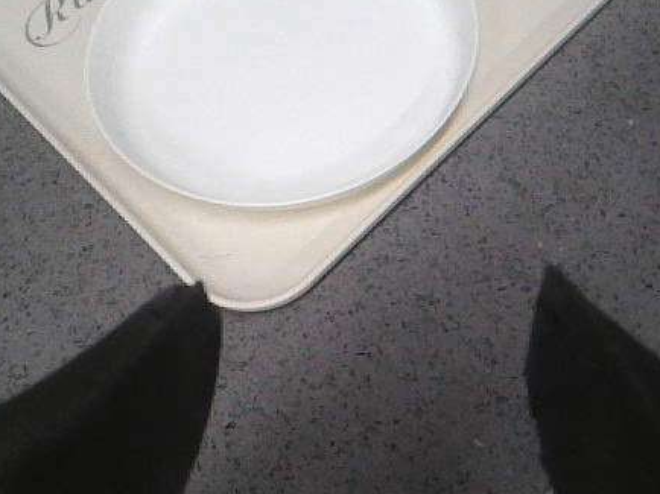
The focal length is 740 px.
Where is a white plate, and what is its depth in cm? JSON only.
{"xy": [279, 57], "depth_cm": 36.4}
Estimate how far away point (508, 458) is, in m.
0.267
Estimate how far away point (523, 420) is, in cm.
27.2
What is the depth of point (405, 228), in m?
0.316
